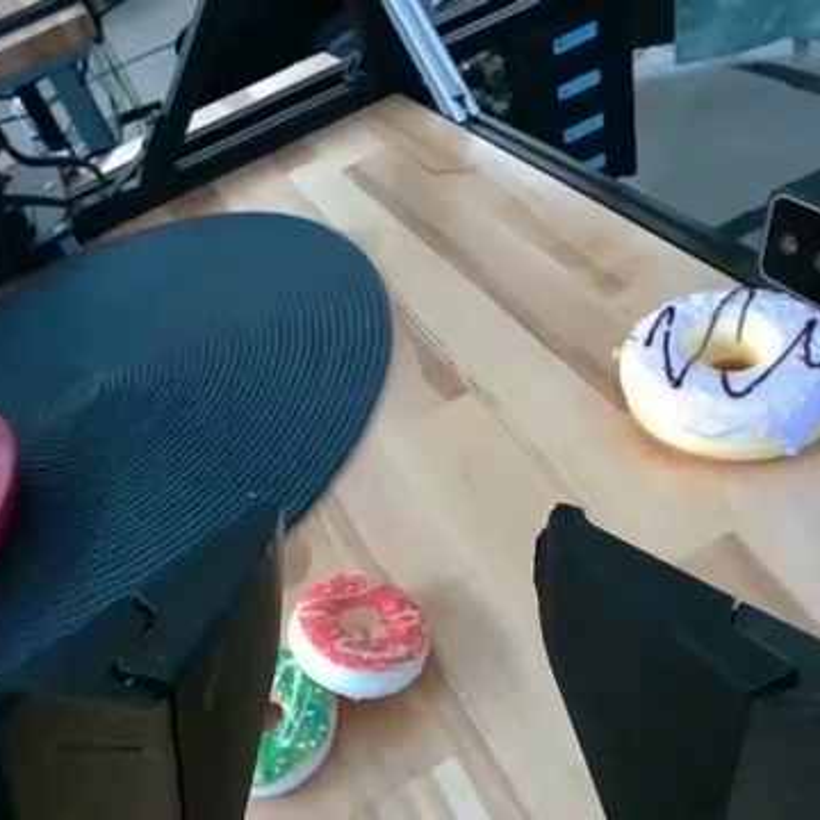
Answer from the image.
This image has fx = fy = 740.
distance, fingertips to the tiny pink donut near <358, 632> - 155 millimetres
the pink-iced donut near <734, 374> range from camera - 281 millimetres
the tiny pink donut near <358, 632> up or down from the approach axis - down
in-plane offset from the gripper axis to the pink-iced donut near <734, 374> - 135 millimetres to the right / 25 millimetres down
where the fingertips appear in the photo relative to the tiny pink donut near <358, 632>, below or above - above
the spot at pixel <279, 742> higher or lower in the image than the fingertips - lower
